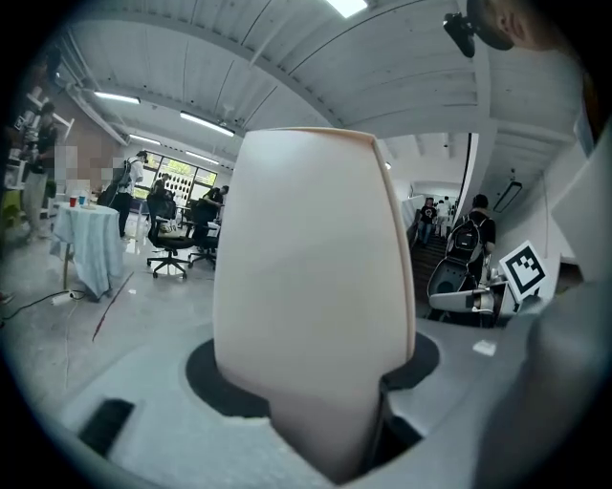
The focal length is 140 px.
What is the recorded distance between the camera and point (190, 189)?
16.753ft

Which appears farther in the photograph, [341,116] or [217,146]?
[217,146]

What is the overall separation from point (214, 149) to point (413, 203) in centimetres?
661.3

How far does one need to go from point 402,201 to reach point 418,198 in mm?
2231

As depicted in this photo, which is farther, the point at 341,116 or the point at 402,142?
the point at 402,142

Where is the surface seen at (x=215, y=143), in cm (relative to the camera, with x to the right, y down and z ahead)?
(-287.0, -298.2, 345.4)

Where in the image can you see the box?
[311,278]

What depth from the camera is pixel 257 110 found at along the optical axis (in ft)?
6.658

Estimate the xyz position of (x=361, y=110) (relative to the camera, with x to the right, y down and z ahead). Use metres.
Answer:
(0.757, -1.902, 1.597)

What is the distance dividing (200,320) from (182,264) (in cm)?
135.6

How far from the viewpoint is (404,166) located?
6.564 meters

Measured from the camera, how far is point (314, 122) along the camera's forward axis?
2163mm

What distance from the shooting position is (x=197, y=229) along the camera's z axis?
200.6cm

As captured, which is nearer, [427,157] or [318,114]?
[318,114]

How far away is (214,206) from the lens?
273.5 centimetres

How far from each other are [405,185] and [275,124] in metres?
7.256

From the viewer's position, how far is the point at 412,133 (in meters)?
1.392

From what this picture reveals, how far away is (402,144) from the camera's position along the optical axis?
5.672 m
